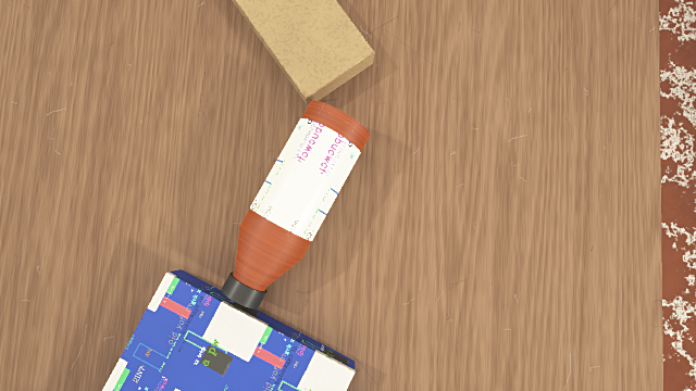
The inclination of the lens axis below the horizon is 85 deg.
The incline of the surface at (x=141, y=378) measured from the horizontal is 0 deg.
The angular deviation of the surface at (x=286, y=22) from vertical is 90 deg.
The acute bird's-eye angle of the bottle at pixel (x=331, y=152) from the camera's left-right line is 61 deg.
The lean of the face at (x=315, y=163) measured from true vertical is 81 deg.
